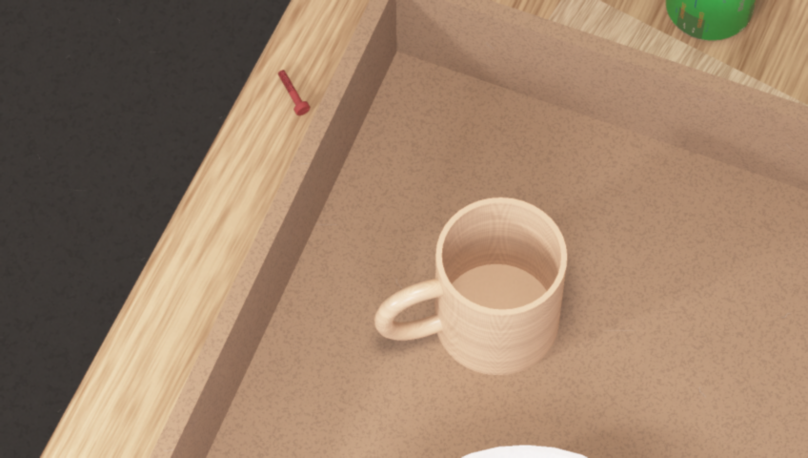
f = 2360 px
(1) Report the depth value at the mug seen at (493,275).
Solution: 1.33 meters
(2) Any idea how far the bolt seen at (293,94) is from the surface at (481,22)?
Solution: 0.12 meters
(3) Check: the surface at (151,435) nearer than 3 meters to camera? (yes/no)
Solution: yes
